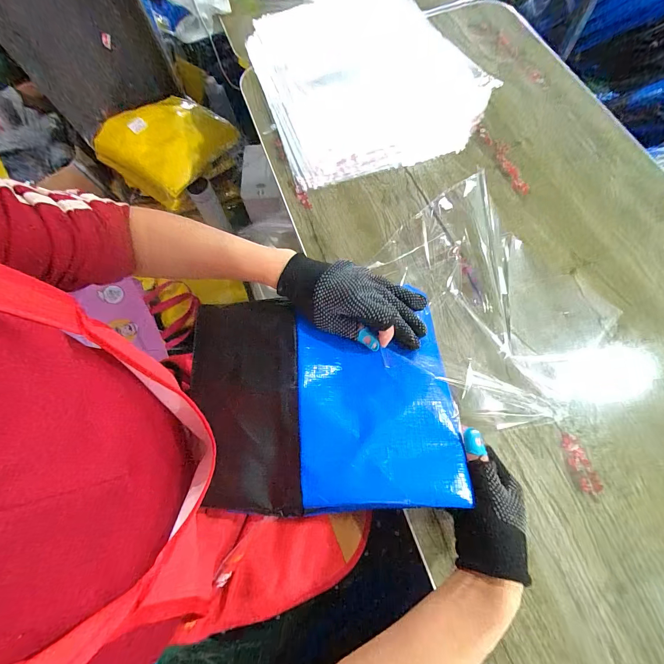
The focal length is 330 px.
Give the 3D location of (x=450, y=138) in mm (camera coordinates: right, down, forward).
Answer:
(253, -416, 703)

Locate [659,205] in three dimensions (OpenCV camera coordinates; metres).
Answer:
(0.515, -0.199, 0.515)

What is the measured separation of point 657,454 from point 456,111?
26.72 inches

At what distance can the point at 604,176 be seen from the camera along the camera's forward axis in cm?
54.4

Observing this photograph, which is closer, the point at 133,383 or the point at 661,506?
the point at 133,383

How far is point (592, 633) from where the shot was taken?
0.335m

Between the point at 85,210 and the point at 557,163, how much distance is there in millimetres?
686

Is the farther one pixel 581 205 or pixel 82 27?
pixel 82 27

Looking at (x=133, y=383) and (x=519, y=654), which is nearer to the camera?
(x=133, y=383)

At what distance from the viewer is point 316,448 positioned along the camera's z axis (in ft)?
1.047

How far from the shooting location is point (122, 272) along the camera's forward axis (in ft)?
1.214

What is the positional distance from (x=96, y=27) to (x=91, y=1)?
0.046 metres

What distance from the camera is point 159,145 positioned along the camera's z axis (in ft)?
2.569

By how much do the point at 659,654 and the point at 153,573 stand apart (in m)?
0.489

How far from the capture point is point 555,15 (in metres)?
1.125

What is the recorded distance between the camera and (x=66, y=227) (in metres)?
0.284

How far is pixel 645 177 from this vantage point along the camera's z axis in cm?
54.2

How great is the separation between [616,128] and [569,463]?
23.19 inches

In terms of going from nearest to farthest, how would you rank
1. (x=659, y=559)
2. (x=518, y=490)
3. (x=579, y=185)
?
(x=518, y=490), (x=659, y=559), (x=579, y=185)

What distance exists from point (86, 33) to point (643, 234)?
1175 mm

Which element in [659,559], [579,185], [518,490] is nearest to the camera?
[518,490]

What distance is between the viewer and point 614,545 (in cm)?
36.3

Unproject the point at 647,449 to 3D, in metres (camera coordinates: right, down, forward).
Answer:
(0.379, 0.141, 0.393)
